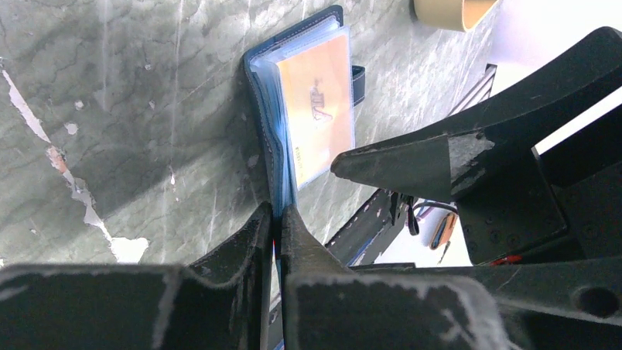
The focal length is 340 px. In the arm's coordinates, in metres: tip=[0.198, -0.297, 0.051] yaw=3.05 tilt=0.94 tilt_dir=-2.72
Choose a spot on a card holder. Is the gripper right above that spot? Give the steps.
Card holder: pixel (311, 29)
Spot straight below the gripper: (213, 173)
Error right in the image ≈ 0.071 m
Error up in the image ≈ 0.068 m
Image right, in the arm's axes = (cos(yaw), sin(yaw)) = (cos(3.05), sin(3.05)) = (-0.996, 0.091)
Image up, in the arm's axes = (-sin(yaw), cos(yaw)) = (-0.091, -0.996)
Move = error right × image right + error up × image up = 0.071 × (-0.996, 0.091) + 0.068 × (-0.091, -0.996) = (-0.077, -0.061) m
Goal = tip + move = (0.198, -0.297) + (-0.077, -0.061) = (0.121, -0.358) m
Length of the move = √((-0.077)² + (-0.061)²) = 0.098 m
Lined up (within 0.02 m)? 0.098 ≥ 0.02, so no
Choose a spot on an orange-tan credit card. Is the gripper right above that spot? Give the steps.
Orange-tan credit card: pixel (315, 73)
Spot straight below the gripper: (213, 173)
Error right in the image ≈ 0.064 m
Error up in the image ≈ 0.045 m
Image right, in the arm's axes = (cos(yaw), sin(yaw)) = (cos(3.05), sin(3.05)) = (-0.996, 0.091)
Image up, in the arm's axes = (-sin(yaw), cos(yaw)) = (-0.091, -0.996)
Move = error right × image right + error up × image up = 0.064 × (-0.996, 0.091) + 0.045 × (-0.091, -0.996) = (-0.068, -0.039) m
Goal = tip + move = (0.198, -0.297) + (-0.068, -0.039) = (0.130, -0.336) m
Length of the move = √((-0.068)² + (-0.039)²) = 0.078 m
Lined up (within 0.02 m)? 0.078 ≥ 0.02, so no
